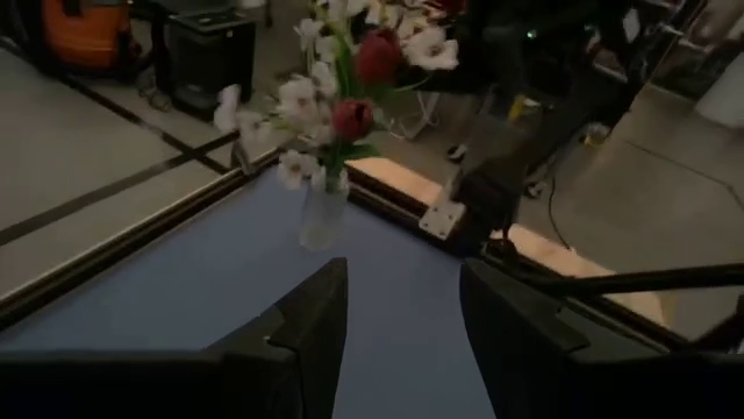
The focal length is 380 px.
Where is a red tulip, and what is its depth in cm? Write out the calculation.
Pixel: (352, 111)
Edges: (352, 99), (352, 141)
Size in the image = 141 − 99 = 42 px
Physical size ≈ 4.0 cm
Distance from the camera = focal length × physical size ÷ size in the image = 380 × 4.0 ÷ 42 = 36.2 cm
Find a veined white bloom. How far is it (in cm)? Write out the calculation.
Pixel: (435, 59)
Edges: (403, 48), (457, 48)
Size in the image = 457 − 403 = 54 px
Physical size ≈ 5.1 cm
Distance from the camera = focal length × physical size ÷ size in the image = 380 × 5.1 ÷ 54 = 35.9 cm
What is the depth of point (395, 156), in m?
2.536
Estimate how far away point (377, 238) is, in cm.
60.9
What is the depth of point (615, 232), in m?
2.507
